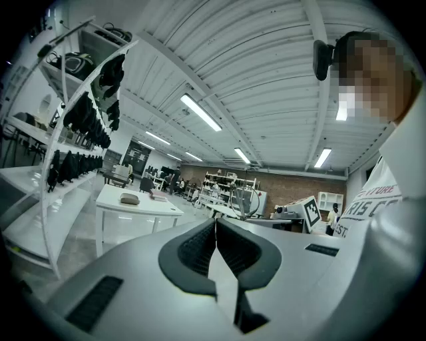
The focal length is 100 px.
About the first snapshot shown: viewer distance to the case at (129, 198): 2.2 feet.
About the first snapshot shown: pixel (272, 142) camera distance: 9.0 feet.
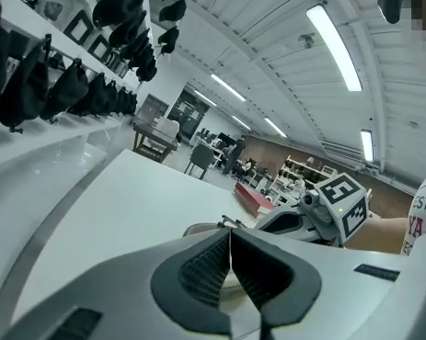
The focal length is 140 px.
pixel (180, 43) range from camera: 9.8 feet.
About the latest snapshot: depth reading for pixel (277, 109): 12.3 feet.
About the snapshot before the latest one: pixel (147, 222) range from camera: 6.6 feet.
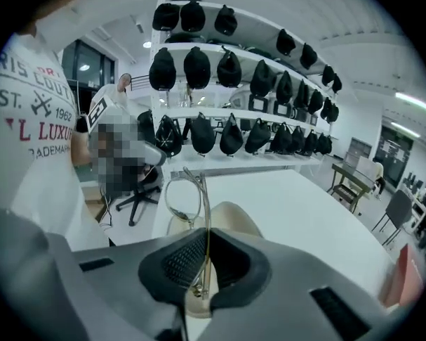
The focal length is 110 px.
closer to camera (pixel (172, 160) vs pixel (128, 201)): Pixel (172, 160).
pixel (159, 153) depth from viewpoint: 0.6 feet.
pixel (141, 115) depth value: 3.1 feet.
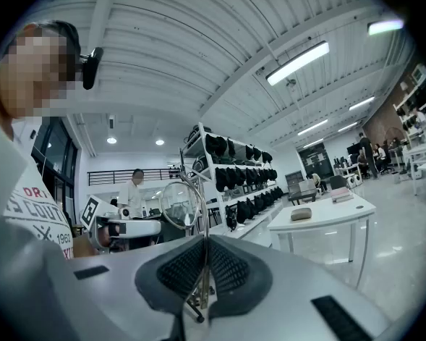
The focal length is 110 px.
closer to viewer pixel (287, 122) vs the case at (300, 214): The case at (300, 214).
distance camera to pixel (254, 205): 4.5 feet.
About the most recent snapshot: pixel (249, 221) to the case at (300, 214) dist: 2.6 feet.
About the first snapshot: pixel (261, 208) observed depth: 11.8 feet.
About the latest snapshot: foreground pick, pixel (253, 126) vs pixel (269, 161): Pixel (269, 161).
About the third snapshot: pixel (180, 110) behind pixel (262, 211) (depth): 1.0 feet.
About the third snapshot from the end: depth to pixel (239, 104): 14.0 feet.
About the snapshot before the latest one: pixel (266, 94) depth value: 2.0 feet.
